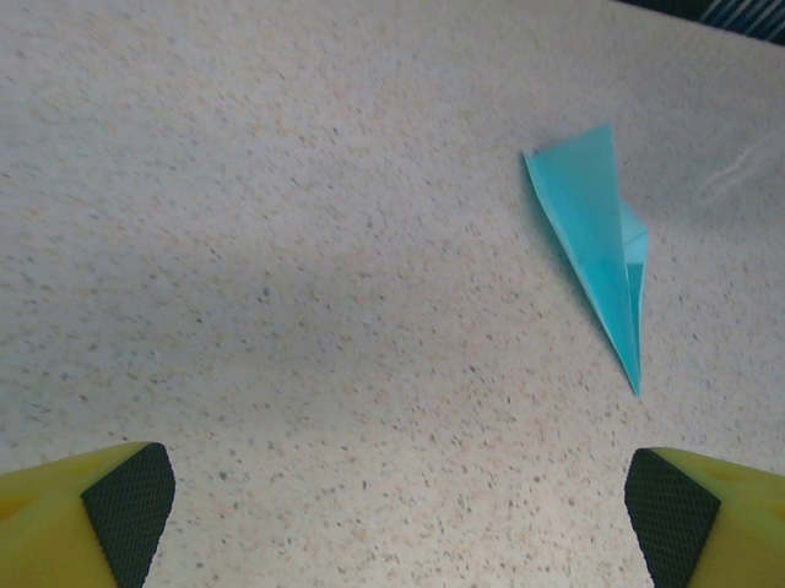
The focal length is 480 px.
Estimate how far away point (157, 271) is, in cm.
27.7
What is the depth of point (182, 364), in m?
0.258
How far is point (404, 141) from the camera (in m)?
0.369
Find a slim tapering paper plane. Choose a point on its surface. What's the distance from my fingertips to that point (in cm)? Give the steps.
Where the fingertips would meet: pixel (398, 468), depth: about 9.3 cm
Slim tapering paper plane: pixel (604, 238), depth: about 34.3 cm
Forward = object depth - fingertip depth = 34.3 - 9.3 = 25.0 cm
Right of the fingertips: about 15.1 cm
Down from the fingertips: about -7.4 cm
Straight-line distance = sqrt(forward^2 + right^2 + down^2) = sqrt(25.0^2 + 15.1^2 + (-7.4)^2) = 30.1 cm
